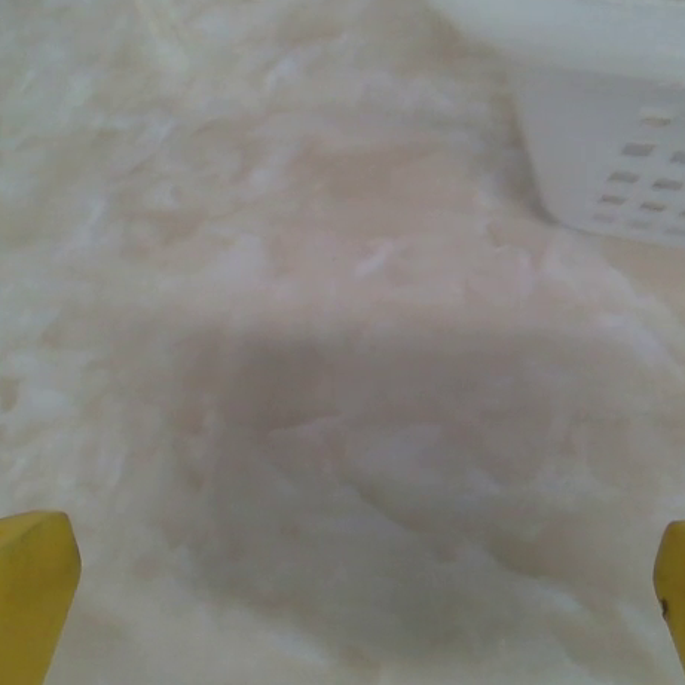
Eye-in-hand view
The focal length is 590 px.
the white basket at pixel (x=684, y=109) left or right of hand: Right
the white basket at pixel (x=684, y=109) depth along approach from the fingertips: 56 millimetres
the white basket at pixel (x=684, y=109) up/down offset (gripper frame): Up: 61 millimetres
